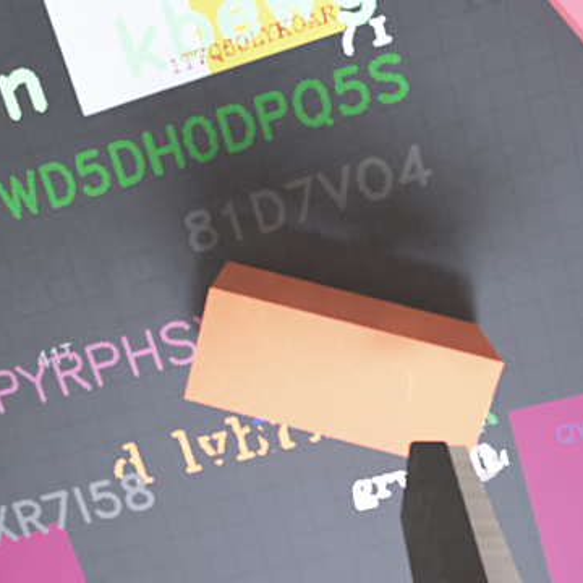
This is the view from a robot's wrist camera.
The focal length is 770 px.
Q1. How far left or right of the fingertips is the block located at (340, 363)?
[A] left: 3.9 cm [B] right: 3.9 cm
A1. [B] right: 3.9 cm

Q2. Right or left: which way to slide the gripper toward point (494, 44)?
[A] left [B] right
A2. [B] right

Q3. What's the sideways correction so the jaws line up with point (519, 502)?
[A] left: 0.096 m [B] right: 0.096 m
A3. [B] right: 0.096 m

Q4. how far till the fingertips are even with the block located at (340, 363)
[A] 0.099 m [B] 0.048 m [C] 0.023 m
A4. [B] 0.048 m

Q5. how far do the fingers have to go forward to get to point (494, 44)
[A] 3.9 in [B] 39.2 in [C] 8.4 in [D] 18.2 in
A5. [A] 3.9 in

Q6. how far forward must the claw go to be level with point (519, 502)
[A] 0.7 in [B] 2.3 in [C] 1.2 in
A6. [B] 2.3 in

